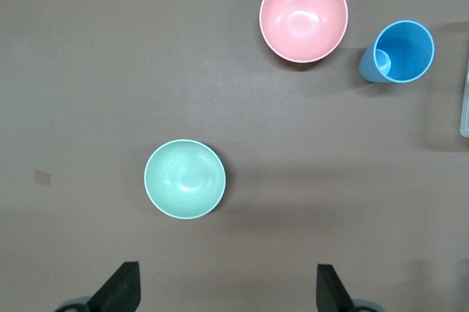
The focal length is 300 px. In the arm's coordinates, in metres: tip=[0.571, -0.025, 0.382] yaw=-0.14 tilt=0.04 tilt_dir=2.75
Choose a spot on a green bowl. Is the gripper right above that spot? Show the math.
Green bowl: pixel (183, 175)
Going straight down, the gripper lands at: (250, 171)
Gap right in the image ≈ -0.120 m
Gap up in the image ≈ -0.006 m
Image right, in the arm's axes = (cos(yaw), sin(yaw)) = (cos(-0.14), sin(-0.14)) = (0.990, -0.140)
Image up, in the arm's axes = (-sin(yaw), cos(yaw)) = (0.140, 0.990)
Move = gap right × image right + gap up × image up = -0.120 × (0.990, -0.140) + (-0.006) × (0.140, 0.990) = (-0.120, 0.011) m
Goal = tip + move = (0.571, -0.025) + (-0.120, 0.011) = (0.451, -0.014) m
Distance to move = √((-0.120)² + 0.011²) = 0.121 m
Lined up (within 0.02 m)? 0.121 ≥ 0.02, so no
